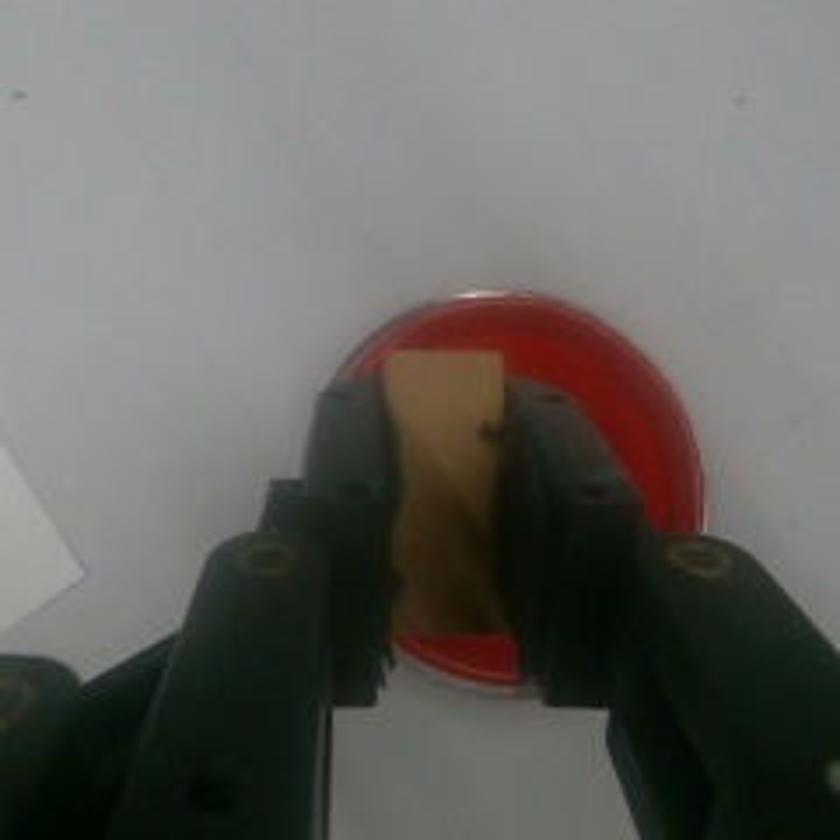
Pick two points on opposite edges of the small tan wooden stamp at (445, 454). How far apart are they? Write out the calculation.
True size: about 3.7 cm
Edges: (444, 351), (447, 634)
Size in pixels = sqrt((447 - 444)^2 + (634 - 351)^2) = 283 px
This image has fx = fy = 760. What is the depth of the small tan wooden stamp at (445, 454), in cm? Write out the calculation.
Distance from the camera = focal length * true size / size in pixels = 760 * 3.7 / 283 = 9.9 cm
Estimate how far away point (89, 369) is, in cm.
16.0
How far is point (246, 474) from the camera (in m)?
0.158
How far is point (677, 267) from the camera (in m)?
0.175
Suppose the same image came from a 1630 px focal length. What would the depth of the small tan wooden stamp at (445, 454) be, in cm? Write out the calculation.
Distance from the camera = focal length * true size / size in pixels = 1630 * 3.7 / 283 = 21.3 cm
